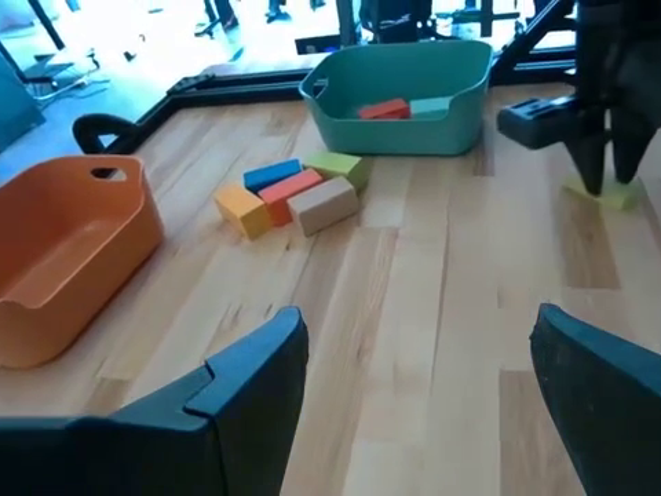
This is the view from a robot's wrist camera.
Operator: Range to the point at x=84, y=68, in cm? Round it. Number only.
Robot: 359
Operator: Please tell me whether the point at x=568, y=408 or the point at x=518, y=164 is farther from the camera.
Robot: point at x=518, y=164
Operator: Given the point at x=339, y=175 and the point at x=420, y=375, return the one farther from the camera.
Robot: point at x=339, y=175
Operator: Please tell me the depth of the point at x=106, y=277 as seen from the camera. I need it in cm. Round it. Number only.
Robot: 41
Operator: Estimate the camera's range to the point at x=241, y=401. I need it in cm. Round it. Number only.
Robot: 7
